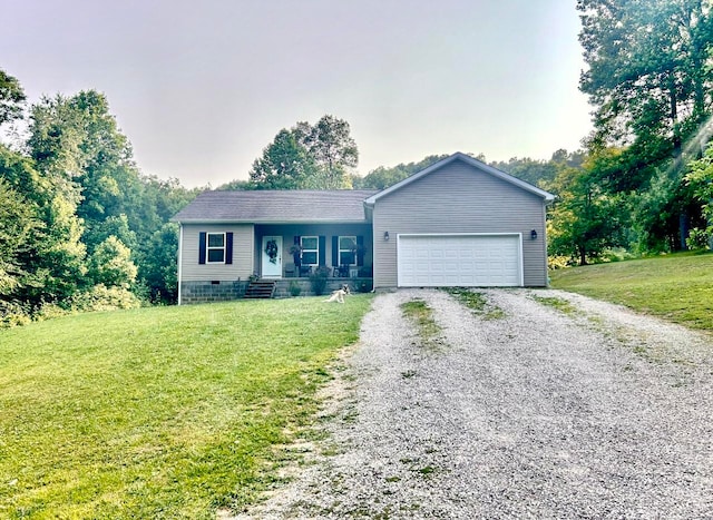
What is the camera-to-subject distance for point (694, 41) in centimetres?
1956

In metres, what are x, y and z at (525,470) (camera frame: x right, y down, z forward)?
(1.29, 1.61, 3.32)

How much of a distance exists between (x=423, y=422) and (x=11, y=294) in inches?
747

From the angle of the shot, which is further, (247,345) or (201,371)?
(247,345)

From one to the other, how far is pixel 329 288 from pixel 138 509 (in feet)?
45.6

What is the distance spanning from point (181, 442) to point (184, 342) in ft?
14.3

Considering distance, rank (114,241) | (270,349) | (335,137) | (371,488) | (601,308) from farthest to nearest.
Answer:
(335,137)
(114,241)
(601,308)
(270,349)
(371,488)

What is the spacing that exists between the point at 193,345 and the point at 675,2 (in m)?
26.2

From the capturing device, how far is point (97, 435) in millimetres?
4406

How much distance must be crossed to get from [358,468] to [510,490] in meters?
1.17

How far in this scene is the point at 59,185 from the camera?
2202cm

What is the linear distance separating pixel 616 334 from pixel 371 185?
38.6 metres

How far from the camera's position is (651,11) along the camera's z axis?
21234 mm

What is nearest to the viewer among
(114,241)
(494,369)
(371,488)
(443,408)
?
(371,488)

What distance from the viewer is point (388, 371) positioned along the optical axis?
6027mm

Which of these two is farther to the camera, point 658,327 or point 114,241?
point 114,241

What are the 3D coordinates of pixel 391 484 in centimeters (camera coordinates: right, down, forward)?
(26, 168, 324)

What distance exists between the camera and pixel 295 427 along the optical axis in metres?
4.41

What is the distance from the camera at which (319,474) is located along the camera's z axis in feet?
11.4

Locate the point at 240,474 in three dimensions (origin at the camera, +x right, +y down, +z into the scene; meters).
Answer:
(-0.94, 1.74, 3.51)

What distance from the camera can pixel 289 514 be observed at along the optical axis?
9.70 ft

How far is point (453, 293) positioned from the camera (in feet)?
42.5
